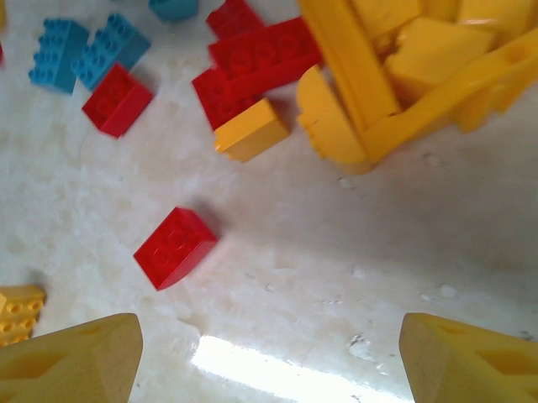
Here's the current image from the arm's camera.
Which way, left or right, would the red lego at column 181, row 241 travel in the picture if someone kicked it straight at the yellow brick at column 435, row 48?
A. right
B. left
A

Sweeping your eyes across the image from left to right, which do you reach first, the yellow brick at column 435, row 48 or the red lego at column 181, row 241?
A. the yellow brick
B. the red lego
B

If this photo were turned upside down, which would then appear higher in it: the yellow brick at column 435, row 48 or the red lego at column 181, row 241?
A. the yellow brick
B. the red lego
B

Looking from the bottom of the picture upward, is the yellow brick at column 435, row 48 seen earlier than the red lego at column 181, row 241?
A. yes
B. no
B

